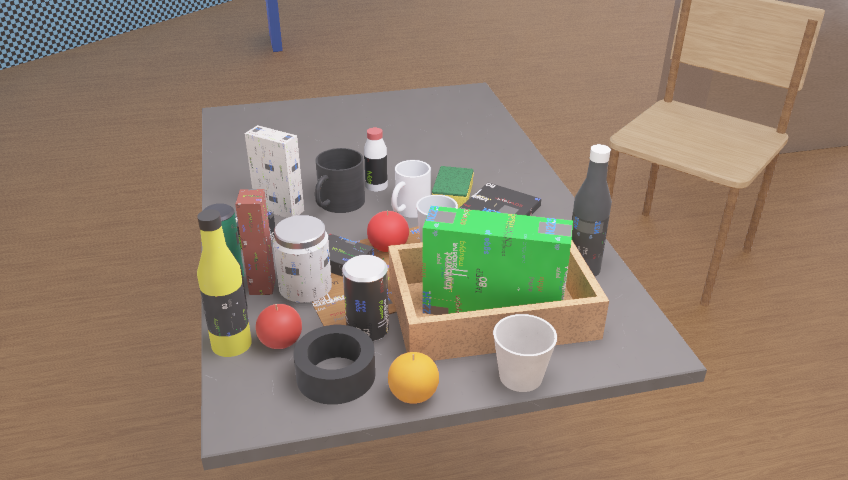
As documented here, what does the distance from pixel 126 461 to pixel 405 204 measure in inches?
41.60

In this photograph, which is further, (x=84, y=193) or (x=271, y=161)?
(x=84, y=193)

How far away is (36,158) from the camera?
3.256m

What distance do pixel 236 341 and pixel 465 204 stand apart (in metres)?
0.538

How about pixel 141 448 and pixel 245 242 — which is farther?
pixel 141 448

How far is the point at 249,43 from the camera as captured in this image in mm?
4408

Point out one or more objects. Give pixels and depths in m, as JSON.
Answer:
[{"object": "cup", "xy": [523, 340], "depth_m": 1.127}, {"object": "mug", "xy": [410, 186], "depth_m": 1.438}]

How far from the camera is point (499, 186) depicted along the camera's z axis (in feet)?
5.047

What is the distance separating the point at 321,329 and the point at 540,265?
0.334 m

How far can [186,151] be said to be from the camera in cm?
331.4

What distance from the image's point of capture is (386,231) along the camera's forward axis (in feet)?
4.368

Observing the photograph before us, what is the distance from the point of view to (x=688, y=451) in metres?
1.972

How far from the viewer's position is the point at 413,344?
112.0 centimetres

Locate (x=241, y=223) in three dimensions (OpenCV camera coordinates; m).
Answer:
(-0.282, -0.026, 1.197)

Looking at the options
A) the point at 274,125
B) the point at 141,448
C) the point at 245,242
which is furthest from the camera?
the point at 141,448

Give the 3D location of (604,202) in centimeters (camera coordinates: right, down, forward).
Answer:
(29.0, -6.0, 124.1)

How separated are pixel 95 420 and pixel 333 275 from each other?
1106 mm

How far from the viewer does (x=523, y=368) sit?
105.9cm
